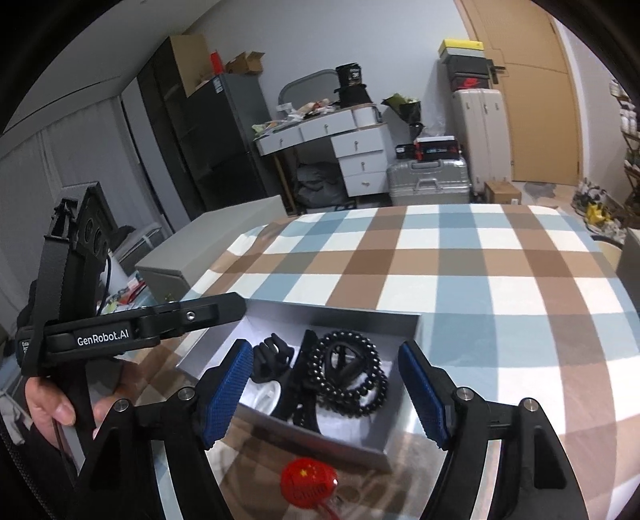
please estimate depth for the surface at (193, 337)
31.1 cm

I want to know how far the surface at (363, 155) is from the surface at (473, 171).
72.1 cm

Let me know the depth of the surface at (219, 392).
7.6 cm

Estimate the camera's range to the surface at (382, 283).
29.6 cm

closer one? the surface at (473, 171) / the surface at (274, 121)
the surface at (473, 171)

